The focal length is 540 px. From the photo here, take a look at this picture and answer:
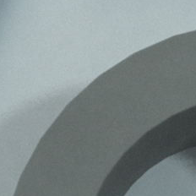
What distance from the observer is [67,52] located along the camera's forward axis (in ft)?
0.575

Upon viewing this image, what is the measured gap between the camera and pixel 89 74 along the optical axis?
0.172 metres

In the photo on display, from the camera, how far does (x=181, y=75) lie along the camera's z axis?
0.390 ft

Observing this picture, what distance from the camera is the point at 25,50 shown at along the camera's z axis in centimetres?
17.7
